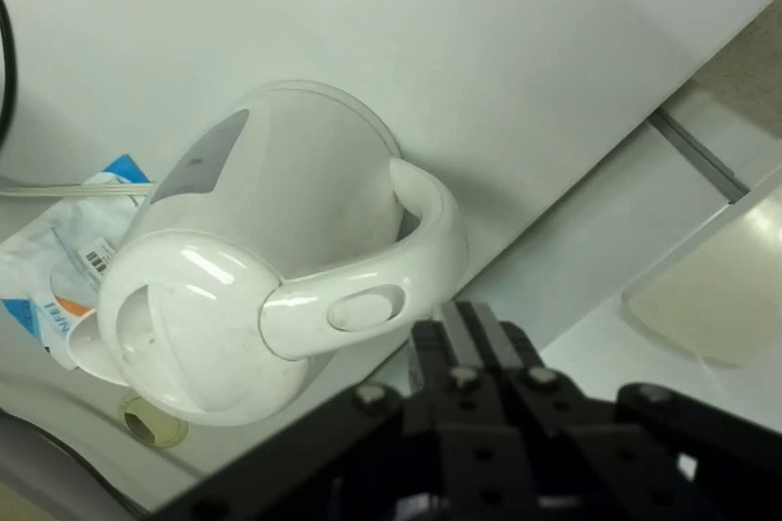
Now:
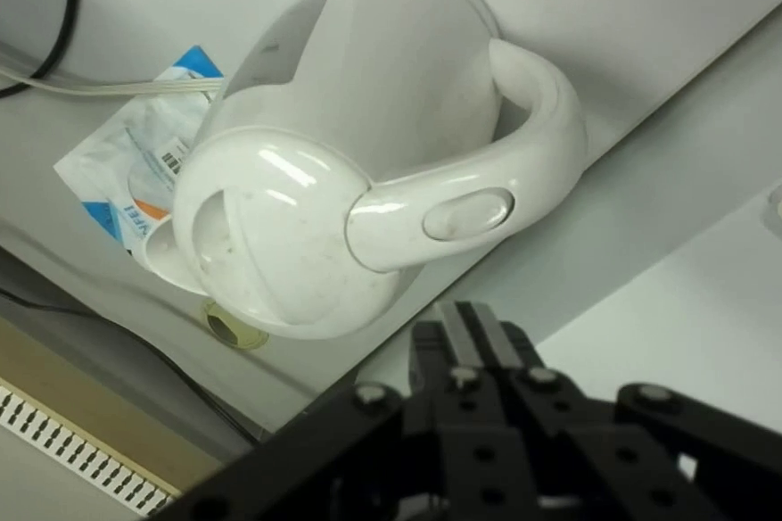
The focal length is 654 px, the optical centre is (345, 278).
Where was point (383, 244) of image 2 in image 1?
[293, 335]
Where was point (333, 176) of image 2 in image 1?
[249, 273]
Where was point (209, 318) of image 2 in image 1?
[126, 417]
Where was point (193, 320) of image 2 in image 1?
[110, 419]
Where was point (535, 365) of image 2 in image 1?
on the gripper
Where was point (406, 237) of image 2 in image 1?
[313, 328]
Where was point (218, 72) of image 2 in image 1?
[145, 178]
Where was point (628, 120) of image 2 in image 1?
[513, 229]
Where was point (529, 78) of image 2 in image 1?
[421, 191]
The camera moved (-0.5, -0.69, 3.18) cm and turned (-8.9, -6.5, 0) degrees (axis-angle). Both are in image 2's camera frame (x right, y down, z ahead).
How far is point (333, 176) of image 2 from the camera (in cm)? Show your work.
Match in image 1: (249, 273)
Lens distortion: small
Corrected for the turn = (249, 273) rotated by (8.9, 6.5, 0) degrees = (323, 171)
Parallax in x = 323 - 333 = -10 px
Pixels from centre = 323 - 345 = -22 px
Depth = (focal length * move right - pixels from centre * move ahead) / parallax = (654 * (-0.5) - (-22) * 3.18) / (-10) = (-327 - (-69.96)) / (-10) = -257.04 / (-10) = 25.7 cm
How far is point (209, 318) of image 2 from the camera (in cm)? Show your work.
Match in image 1: (126, 417)
Lens distortion: small
Corrected for the turn = (126, 417) rotated by (8.9, 6.5, 0) degrees = (209, 311)
Parallax in y = 311 - 318 = -7 px, too small to triangulate
Depth by eye ~ 66.2 cm
